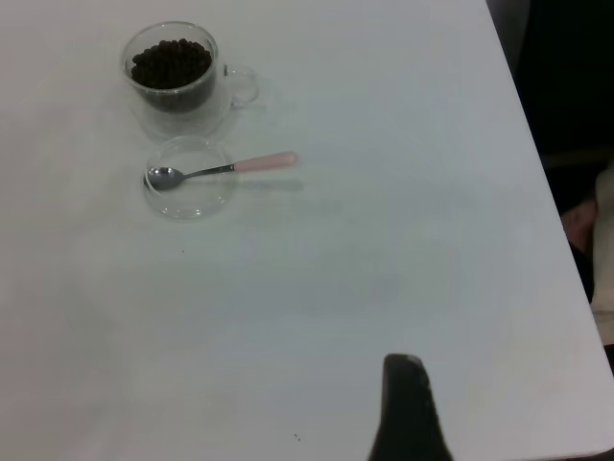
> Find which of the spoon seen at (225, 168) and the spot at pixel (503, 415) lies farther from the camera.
The spoon seen at (225, 168) lies farther out.
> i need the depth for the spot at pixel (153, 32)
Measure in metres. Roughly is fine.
That's 0.55 metres.
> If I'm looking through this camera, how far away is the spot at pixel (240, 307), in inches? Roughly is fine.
19 inches.
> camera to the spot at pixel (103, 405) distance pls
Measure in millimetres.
Estimated at 457 millimetres.
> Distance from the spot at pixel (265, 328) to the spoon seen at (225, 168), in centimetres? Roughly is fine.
approx 16 centimetres
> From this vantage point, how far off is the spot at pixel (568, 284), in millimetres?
Estimated at 498 millimetres.
